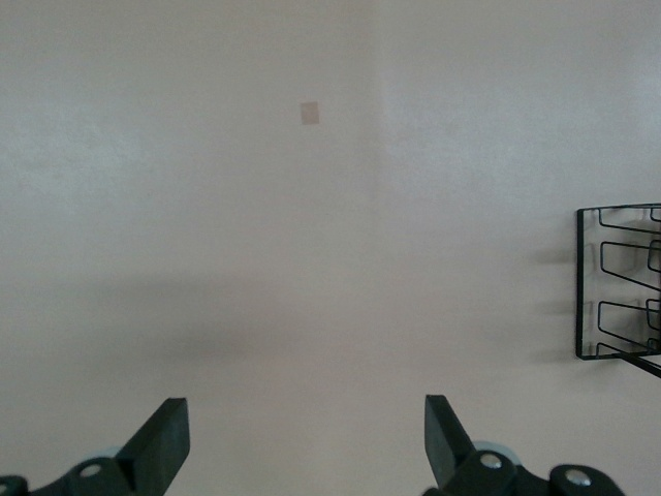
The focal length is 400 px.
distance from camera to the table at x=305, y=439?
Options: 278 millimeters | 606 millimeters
606 millimeters
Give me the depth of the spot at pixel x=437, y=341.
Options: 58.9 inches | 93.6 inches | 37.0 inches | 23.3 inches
23.3 inches
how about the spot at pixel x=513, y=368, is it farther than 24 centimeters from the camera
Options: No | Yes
Yes
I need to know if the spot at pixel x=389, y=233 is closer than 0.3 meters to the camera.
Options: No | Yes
No
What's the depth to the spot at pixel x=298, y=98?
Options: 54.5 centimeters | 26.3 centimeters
54.5 centimeters
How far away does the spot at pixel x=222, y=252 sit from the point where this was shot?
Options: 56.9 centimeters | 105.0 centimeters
56.9 centimeters
